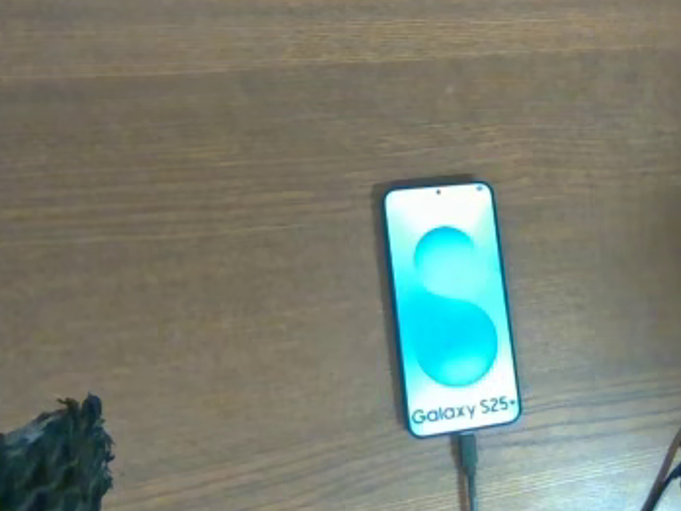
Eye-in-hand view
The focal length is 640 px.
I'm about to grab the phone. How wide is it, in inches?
roughly 2.9 inches

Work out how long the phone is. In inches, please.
roughly 6.2 inches

